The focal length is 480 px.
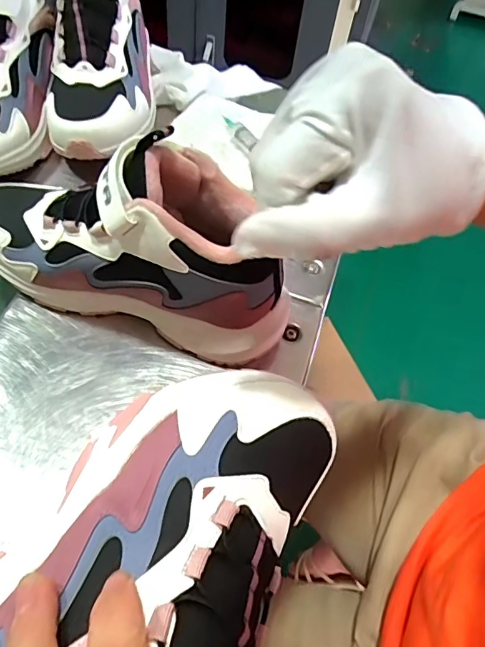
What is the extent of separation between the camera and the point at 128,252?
11.29 inches

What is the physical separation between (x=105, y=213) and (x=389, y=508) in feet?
1.249

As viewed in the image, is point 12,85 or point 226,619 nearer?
point 226,619

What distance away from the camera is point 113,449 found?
0.237 m

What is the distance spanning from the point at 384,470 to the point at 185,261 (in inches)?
13.16

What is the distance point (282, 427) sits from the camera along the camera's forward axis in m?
0.248

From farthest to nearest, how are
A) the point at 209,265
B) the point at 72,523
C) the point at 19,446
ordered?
the point at 19,446 → the point at 209,265 → the point at 72,523

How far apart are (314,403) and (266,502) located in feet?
0.193

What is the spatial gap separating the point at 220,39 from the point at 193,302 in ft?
4.908

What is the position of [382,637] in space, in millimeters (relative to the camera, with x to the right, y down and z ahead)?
(110, 249, 393)

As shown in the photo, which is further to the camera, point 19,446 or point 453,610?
point 453,610

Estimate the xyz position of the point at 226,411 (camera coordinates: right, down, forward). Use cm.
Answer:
(-0.8, 4.4, 24.4)

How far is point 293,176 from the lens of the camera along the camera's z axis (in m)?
0.181

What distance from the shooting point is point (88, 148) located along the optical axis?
422 mm

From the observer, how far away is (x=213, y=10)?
4.749 ft

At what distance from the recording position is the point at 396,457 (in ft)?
1.623

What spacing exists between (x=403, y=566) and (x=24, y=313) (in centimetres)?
37.3

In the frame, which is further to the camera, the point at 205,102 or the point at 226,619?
the point at 205,102

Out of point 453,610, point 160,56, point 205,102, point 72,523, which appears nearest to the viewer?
point 72,523

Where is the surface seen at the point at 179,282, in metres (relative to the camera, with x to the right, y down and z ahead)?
(-0.039, -0.025, 0.295)

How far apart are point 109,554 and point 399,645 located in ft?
0.954

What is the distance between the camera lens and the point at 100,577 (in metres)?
0.188

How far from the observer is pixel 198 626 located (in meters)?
0.181
